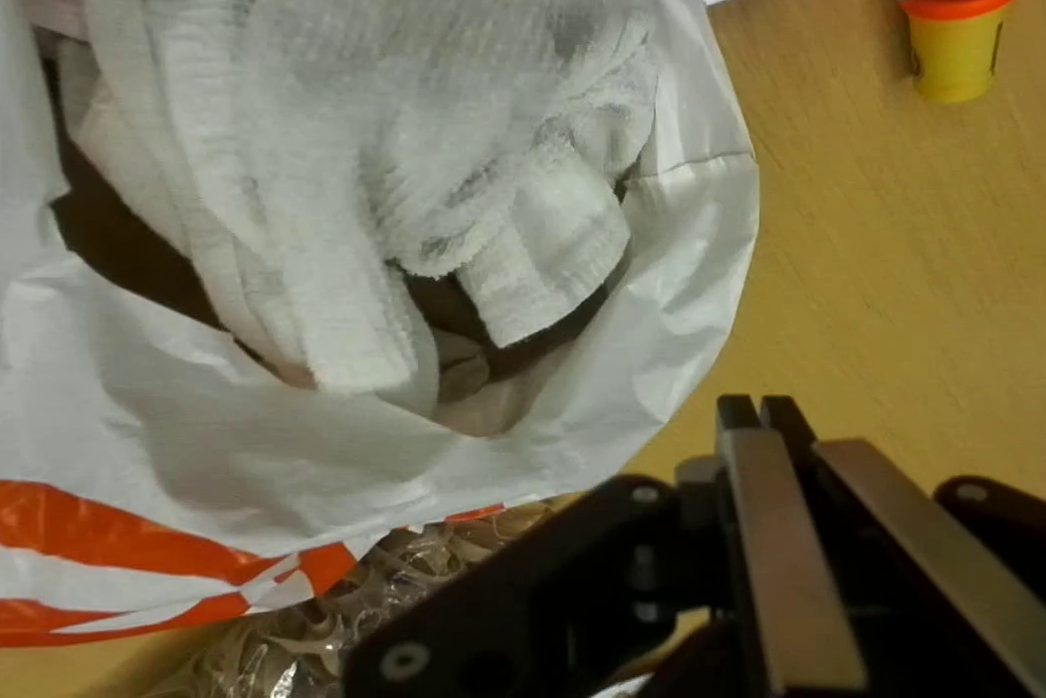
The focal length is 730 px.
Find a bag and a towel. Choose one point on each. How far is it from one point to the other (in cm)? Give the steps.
Bag: at (198, 485), depth ~ 23.4 cm
Towel: at (348, 133), depth ~ 20.7 cm
Difference across the image ~ 12.0 cm
Depth difference = 23.4 - 20.7 = 2.7 cm
Straight-line distance = sqrt(difference across the image**2 + depth difference**2) = sqrt(12.0**2 + 2.7**2) = 12.3 cm
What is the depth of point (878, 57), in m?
0.37
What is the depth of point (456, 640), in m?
0.09
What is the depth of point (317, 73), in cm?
19.9
